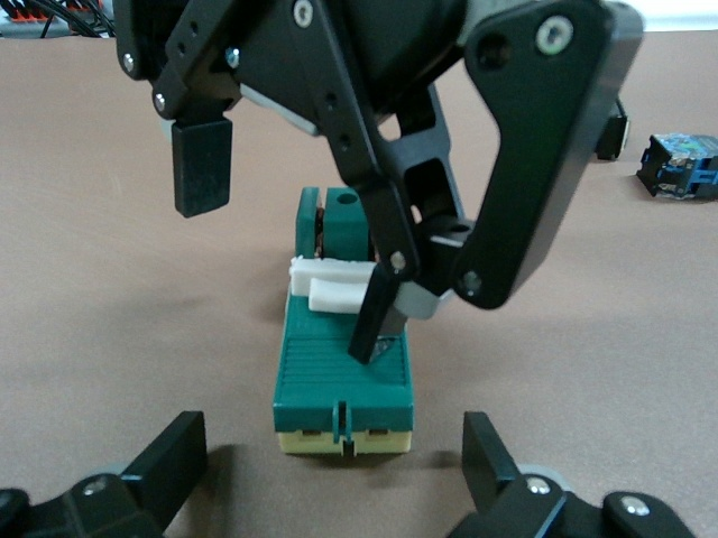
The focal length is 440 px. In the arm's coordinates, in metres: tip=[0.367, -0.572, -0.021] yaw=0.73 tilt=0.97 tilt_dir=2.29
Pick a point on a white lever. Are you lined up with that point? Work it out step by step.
White lever: pixel (332, 285)
Going straight down, the gripper lands at: (335, 438)
Offset right in the image ≈ 0.001 m
Offset up in the image ≈ 0.023 m
Image right, in the arm's axes = (cos(yaw), sin(yaw)) = (cos(0.73), sin(0.73)) = (0.745, 0.667)
Image up, in the arm's axes = (-sin(yaw), cos(yaw)) = (-0.667, 0.745)
Move = offset right × image right + offset up × image up = 0.001 × (0.745, 0.667) + 0.023 × (-0.667, 0.745) = (-0.015, 0.018) m
New position = tip + move = (0.367, -0.572) + (-0.015, 0.018) = (0.352, -0.554) m
Distance to move = √((-0.015)² + 0.018²) = 0.023 m
Lined up (within 0.02 m)? 0.023 ≥ 0.02, so no
